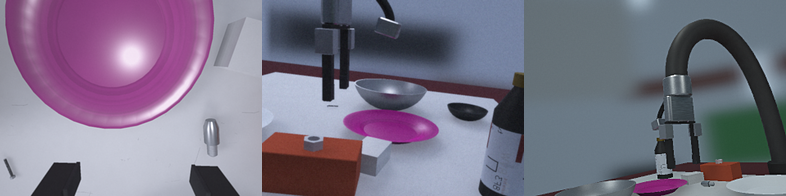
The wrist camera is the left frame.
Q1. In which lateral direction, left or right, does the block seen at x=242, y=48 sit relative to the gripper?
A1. For the block seen at x=242, y=48, it's right.

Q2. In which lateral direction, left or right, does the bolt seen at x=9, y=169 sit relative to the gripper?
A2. For the bolt seen at x=9, y=169, it's left.

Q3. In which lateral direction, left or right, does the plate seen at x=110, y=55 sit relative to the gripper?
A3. For the plate seen at x=110, y=55, it's left.

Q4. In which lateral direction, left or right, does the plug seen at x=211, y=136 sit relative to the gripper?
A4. For the plug seen at x=211, y=136, it's right.

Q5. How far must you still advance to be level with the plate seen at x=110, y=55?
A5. 64 mm in the pointing direction.

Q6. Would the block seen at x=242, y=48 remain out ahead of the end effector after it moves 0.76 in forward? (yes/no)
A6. Yes.

